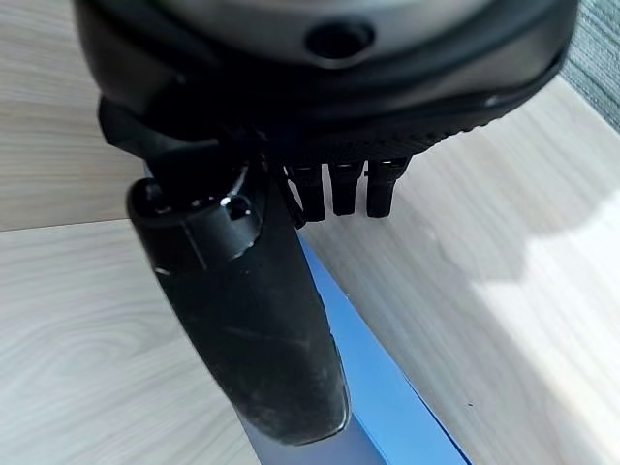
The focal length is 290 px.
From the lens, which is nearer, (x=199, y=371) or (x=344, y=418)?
(x=344, y=418)

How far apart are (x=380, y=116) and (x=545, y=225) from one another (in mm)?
144

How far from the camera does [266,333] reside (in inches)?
2.80

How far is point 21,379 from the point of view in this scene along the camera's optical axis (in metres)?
0.242

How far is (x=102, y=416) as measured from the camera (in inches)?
10.06

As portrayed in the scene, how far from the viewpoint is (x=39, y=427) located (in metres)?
0.232

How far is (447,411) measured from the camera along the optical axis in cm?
19.6

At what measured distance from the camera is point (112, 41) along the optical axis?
45 millimetres

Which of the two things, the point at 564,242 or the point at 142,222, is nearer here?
the point at 142,222

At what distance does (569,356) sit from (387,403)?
0.343 ft

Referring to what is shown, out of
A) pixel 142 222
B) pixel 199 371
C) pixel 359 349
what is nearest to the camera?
pixel 142 222

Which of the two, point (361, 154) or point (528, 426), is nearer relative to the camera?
point (361, 154)

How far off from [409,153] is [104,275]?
1.162ft

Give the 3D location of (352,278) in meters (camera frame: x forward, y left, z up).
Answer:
(0.217, -0.032, -0.027)

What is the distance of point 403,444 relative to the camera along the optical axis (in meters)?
0.128

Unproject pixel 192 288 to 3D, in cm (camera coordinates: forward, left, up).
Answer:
(6.4, 2.5, -1.0)

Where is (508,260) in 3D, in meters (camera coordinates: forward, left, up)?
(0.163, -0.110, -0.010)

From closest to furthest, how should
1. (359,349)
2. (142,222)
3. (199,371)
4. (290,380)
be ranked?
(142,222) → (290,380) → (359,349) → (199,371)

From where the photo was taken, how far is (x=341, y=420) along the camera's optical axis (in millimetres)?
95

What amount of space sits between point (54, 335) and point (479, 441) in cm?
35.2

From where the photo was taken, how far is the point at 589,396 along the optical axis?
0.153 meters

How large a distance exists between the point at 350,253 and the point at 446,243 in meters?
0.064

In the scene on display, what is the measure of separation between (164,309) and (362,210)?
25.9 cm
